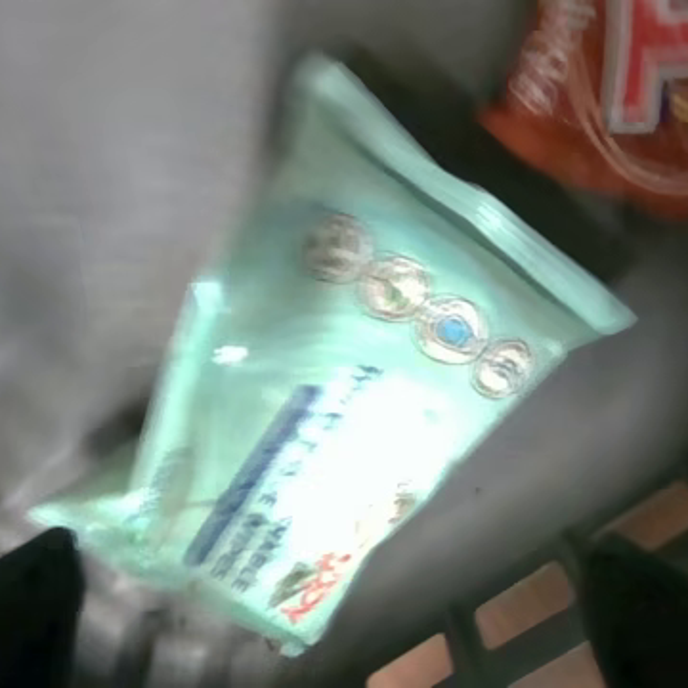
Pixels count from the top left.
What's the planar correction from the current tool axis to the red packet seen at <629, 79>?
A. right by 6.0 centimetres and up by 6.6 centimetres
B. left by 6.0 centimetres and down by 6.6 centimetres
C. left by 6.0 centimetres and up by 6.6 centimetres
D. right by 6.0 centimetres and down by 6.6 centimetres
A
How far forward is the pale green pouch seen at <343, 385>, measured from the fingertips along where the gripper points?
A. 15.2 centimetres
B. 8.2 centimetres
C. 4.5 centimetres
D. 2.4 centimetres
C
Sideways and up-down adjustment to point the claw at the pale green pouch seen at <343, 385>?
right by 0.4 centimetres and up by 0.6 centimetres
